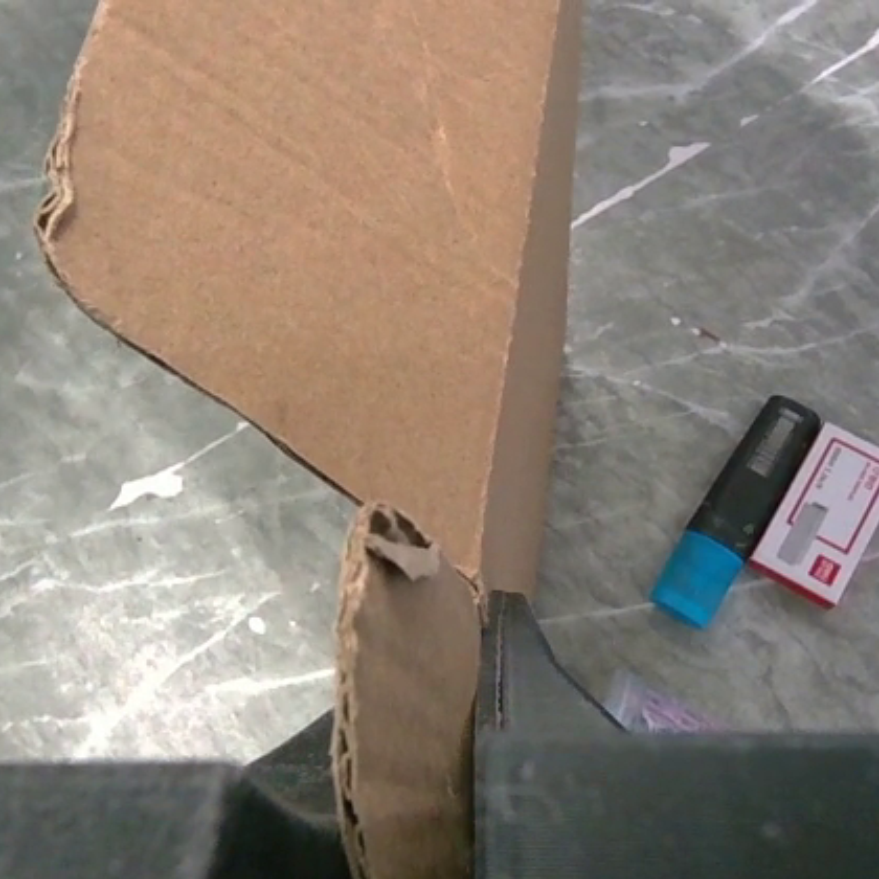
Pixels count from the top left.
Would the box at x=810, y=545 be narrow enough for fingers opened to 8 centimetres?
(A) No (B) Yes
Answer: (B) Yes
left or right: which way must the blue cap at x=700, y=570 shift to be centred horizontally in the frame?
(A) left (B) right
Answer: (A) left
